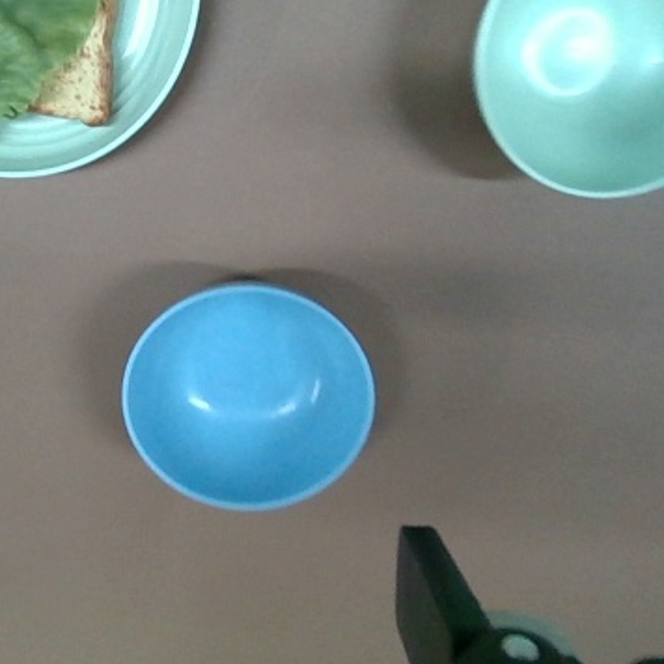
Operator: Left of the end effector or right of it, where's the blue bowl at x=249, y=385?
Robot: right
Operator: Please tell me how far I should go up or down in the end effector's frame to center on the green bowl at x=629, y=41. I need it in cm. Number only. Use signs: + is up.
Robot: 17.1
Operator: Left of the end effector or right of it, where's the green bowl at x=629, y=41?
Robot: right
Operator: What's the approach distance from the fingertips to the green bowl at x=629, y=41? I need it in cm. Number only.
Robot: 21.8
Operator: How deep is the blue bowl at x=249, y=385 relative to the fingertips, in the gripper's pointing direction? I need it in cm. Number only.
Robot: 27.7
